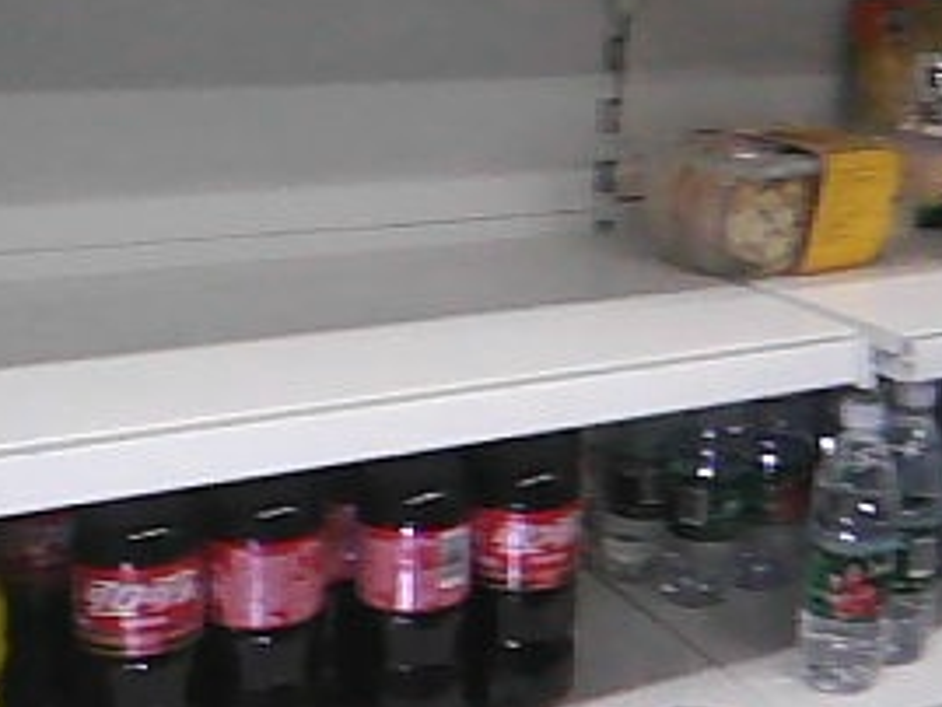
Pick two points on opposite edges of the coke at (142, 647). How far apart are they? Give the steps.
Real span ≈ 6.9 cm
Edge pixels: (74, 650), (193, 645)
Apparent span = √((193 - 74)² + (650 - 645)²) = 119 px
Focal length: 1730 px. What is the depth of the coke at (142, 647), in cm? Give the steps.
Distance from the camera = focal length · real span / apparent span = 1730 · 6.9 / 119 = 100.3 cm
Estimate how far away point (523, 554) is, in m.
1.17
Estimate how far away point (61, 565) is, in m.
1.08
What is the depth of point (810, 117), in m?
1.49
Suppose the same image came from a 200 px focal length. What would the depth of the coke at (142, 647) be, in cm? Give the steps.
Distance from the camera = focal length · real span / apparent span = 200 · 6.9 / 119 = 11.6 cm
